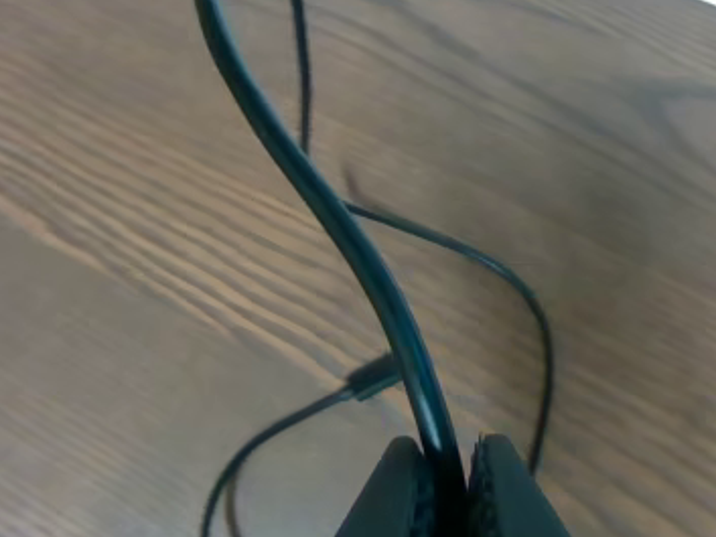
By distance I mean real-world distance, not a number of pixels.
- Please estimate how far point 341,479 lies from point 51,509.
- About 0.135 m, straight-line.
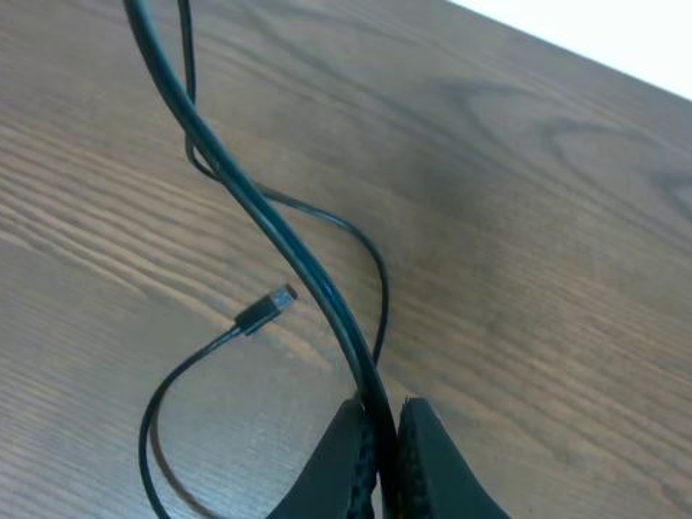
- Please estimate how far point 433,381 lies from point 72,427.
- About 0.226 m, straight-line.
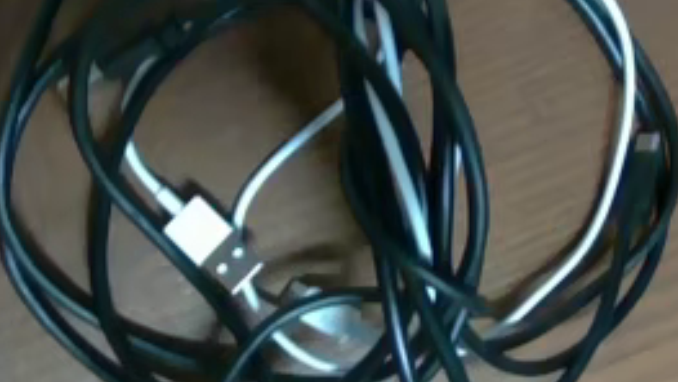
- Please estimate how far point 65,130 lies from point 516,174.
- About 0.130 m, straight-line.
